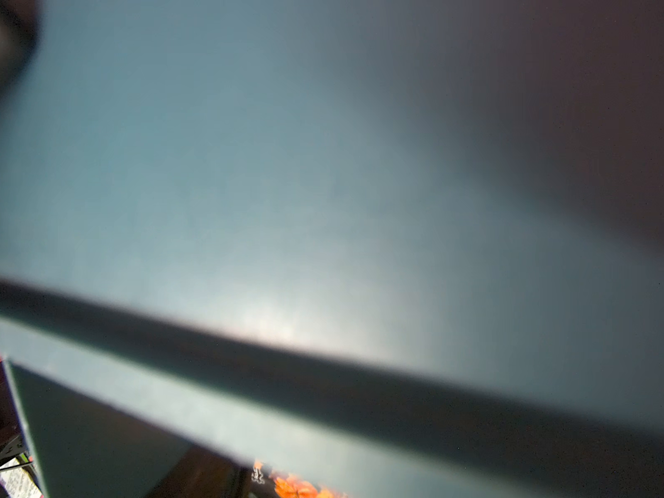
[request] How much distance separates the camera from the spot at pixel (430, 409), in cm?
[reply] 2.5 cm
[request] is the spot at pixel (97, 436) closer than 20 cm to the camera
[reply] yes
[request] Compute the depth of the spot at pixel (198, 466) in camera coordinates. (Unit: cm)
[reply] 6.4 cm
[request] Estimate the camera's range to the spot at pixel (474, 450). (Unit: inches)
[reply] 1.1 in
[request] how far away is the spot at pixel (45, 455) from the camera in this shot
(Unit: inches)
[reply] 3.5 in
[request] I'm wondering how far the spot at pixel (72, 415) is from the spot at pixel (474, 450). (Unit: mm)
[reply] 125 mm
